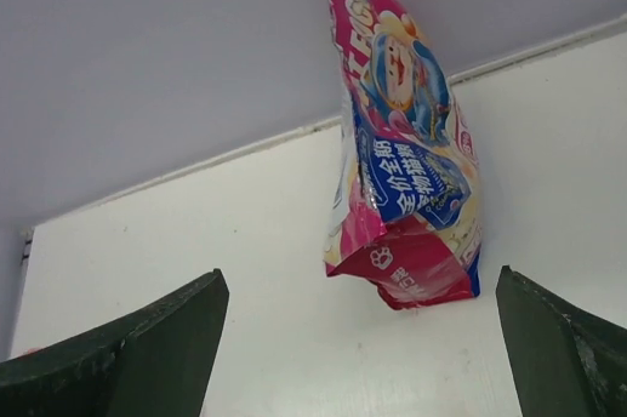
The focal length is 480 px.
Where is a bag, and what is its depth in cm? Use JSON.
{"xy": [405, 233], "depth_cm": 44.3}
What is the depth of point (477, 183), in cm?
52.7
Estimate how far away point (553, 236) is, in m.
0.579
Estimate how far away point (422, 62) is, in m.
0.525
